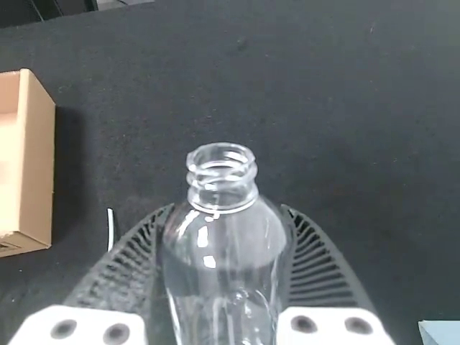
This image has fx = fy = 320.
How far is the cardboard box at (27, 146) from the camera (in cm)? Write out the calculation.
Real span ≈ 16.1 cm
Edges: (27, 70), (27, 251)
Span in the image = 251 − 70 = 181 px
Distance = focal length × real span ÷ span in the image = 320 × 16.1 ÷ 181 = 28.5 cm
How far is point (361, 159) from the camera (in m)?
0.310
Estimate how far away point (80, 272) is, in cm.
26.9
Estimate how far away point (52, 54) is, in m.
0.377
